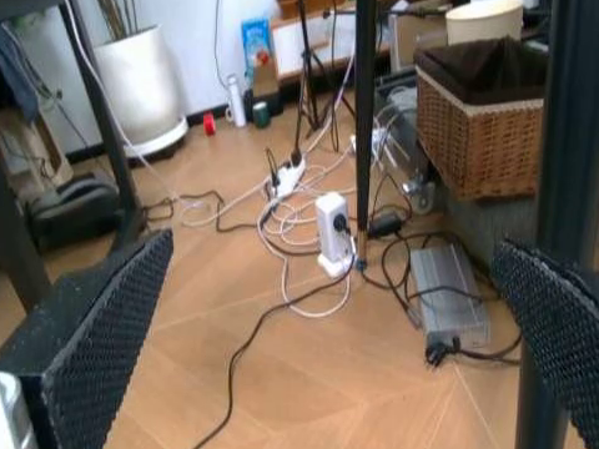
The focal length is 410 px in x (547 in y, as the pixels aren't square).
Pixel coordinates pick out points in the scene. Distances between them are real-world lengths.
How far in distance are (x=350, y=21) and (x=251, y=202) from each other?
1051mm

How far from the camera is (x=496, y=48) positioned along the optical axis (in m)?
1.284

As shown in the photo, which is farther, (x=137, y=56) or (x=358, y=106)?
(x=137, y=56)

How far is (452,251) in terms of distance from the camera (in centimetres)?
107.6

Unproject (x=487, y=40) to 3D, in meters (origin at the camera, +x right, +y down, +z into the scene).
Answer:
(0.598, -0.438, 1.283)

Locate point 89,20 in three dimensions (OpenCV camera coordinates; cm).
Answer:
(-124.7, -90.8, 241.0)

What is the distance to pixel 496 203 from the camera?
3.362ft

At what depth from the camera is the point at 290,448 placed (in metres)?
0.796

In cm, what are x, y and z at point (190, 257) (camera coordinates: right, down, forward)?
(-38.4, 8.7, 142.3)

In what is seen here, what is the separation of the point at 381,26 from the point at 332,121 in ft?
1.833

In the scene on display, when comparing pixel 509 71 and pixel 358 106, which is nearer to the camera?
pixel 358 106

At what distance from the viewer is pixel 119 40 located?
218.3 centimetres

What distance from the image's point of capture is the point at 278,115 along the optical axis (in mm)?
2419

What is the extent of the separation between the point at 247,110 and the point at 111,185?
3.219 ft

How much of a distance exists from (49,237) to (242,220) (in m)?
0.751

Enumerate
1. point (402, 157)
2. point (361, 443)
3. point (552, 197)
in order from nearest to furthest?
1. point (552, 197)
2. point (361, 443)
3. point (402, 157)

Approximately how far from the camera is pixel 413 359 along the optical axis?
0.892m

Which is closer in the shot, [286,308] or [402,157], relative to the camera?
[286,308]

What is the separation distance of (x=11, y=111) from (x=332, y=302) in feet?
5.158

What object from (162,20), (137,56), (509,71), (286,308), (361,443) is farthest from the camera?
(162,20)

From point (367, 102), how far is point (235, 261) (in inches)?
24.42

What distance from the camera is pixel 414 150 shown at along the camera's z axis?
133.5cm

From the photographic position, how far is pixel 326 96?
243.5 cm
